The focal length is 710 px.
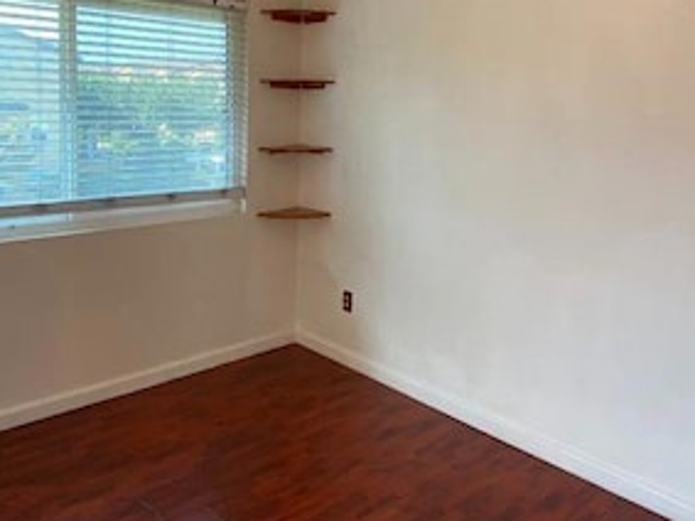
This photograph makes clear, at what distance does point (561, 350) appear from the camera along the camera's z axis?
2890mm

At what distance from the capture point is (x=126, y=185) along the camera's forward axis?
11.3 feet

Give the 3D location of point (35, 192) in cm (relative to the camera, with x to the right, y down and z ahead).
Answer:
(-135, -31, 314)

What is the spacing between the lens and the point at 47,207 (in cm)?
318

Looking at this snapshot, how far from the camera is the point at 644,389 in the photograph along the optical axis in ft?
8.62

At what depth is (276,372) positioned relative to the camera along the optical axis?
151 inches

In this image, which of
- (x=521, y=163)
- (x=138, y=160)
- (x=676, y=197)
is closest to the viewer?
(x=676, y=197)

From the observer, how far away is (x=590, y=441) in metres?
2.84

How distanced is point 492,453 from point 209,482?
116 centimetres

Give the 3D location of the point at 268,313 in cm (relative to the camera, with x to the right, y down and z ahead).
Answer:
(-43, 28, 410)

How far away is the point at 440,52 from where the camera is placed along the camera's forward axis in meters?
3.16

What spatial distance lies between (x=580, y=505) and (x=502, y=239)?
1.07 meters

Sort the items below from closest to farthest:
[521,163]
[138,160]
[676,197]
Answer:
[676,197] < [521,163] < [138,160]

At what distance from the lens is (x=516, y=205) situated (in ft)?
9.69

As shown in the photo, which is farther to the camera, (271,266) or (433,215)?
(271,266)

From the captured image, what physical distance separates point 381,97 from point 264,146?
75 centimetres

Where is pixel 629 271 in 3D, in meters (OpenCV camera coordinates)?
(1.06, 0.03, 2.59)

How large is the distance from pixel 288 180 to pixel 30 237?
1413 millimetres

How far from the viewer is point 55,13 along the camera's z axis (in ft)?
9.95

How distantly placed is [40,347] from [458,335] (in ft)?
6.12

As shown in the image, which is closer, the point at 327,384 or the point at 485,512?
the point at 485,512

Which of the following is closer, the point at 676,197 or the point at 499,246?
the point at 676,197

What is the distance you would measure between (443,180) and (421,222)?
0.84 ft
